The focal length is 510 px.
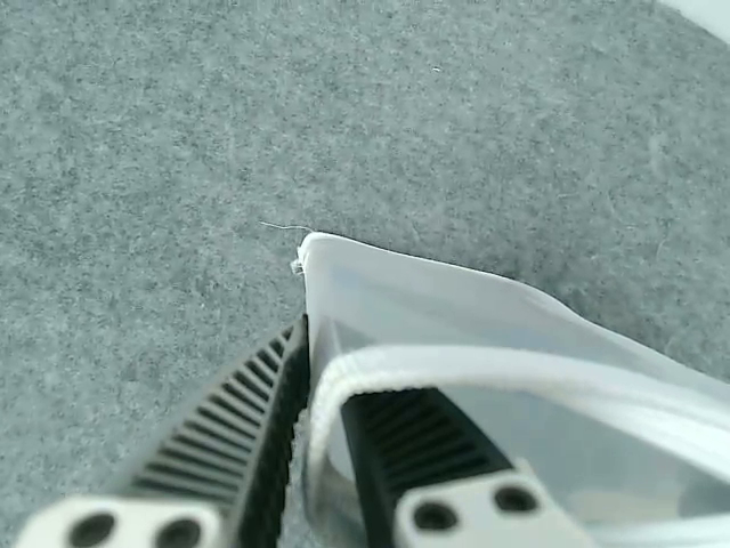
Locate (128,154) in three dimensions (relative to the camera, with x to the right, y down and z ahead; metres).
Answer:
(-0.142, -0.075, 0.309)

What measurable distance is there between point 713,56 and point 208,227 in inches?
14.88

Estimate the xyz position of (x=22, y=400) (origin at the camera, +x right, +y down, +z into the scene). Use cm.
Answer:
(-17.8, 6.2, 26.8)

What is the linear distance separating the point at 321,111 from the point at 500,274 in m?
0.155

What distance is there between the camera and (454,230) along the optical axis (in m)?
0.325

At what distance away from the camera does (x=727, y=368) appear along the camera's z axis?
12.88 inches

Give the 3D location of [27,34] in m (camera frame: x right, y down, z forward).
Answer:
(-0.209, -0.152, 0.318)

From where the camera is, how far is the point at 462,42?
1.158 ft

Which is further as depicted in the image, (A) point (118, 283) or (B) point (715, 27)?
(B) point (715, 27)

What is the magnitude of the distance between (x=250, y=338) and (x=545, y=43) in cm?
28.3

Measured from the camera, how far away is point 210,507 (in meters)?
0.074

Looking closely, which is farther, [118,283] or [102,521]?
[118,283]

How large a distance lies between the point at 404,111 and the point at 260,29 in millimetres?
108

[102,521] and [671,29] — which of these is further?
[671,29]

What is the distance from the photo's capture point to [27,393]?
0.270 metres

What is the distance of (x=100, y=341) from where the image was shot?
28.1 centimetres

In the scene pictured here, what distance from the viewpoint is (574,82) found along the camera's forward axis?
35.7 centimetres

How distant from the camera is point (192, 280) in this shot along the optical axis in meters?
0.297

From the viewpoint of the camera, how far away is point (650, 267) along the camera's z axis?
0.336m

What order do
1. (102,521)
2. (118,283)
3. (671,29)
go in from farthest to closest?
(671,29) > (118,283) > (102,521)

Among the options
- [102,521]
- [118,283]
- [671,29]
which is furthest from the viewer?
[671,29]

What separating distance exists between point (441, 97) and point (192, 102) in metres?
0.161

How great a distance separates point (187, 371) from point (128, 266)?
0.227 ft
